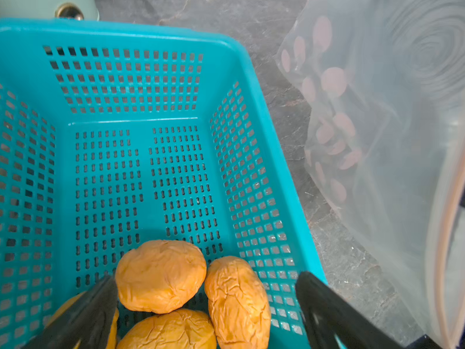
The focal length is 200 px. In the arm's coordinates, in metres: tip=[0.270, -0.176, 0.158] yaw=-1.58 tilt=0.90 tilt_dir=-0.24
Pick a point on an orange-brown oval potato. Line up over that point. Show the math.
Orange-brown oval potato: at (177, 330)
Where the gripper would land: (177, 275)
Offset right in the picture: about 0.003 m
Offset up in the picture: about -0.041 m
Picture right, in the arm's axes = (cos(yaw), sin(yaw)) = (cos(-1.58), sin(-1.58)) = (-0.009, -1.000)
Picture up, in the arm's axes = (-sin(yaw), cos(yaw)) = (1.000, -0.009)
Move = offset right * picture right + offset up * picture up = 0.003 * (-0.009, -1.000) + (-0.041) * (1.000, -0.009) = (-0.041, -0.003) m
Target = tip + move = (0.270, -0.176) + (-0.041, -0.003) = (0.229, -0.179) m
Length of the move = sqrt((-0.041)^2 + (-0.003)^2) = 0.041 m
Already lined up (within 0.02 m)? 0.041 >= 0.02, so no
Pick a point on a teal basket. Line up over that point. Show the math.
Teal basket: at (115, 146)
Where the gripper would land: (177, 275)
Offset right in the picture: about -0.083 m
Offset up in the picture: about 0.147 m
Picture right, in the arm's axes = (cos(yaw), sin(yaw)) = (cos(-1.58), sin(-1.58)) = (-0.009, -1.000)
Picture up, in the arm's axes = (-sin(yaw), cos(yaw)) = (1.000, -0.009)
Move = offset right * picture right + offset up * picture up = -0.083 * (-0.009, -1.000) + 0.147 * (1.000, -0.009) = (0.148, 0.082) m
Target = tip + move = (0.270, -0.176) + (0.148, 0.082) = (0.418, -0.094) m
Length of the move = sqrt(0.148^2 + 0.082^2) = 0.169 m
Already lined up (within 0.02 m)? 0.169 >= 0.02, so no
